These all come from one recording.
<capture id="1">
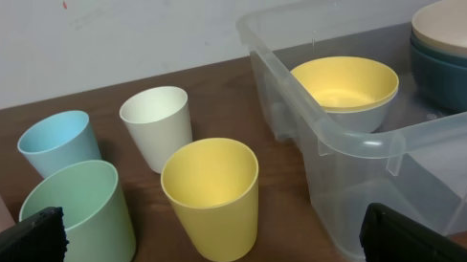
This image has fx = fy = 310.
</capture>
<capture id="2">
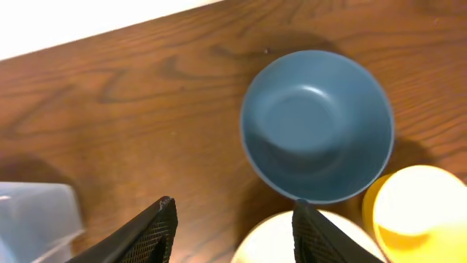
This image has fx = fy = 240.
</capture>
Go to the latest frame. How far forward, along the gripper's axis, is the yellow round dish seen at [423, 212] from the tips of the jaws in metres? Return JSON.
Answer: {"estimate_m": 0.165}
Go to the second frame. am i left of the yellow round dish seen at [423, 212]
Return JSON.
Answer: {"estimate": true}
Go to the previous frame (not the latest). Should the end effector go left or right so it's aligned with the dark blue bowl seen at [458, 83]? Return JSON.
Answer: {"estimate": "right"}
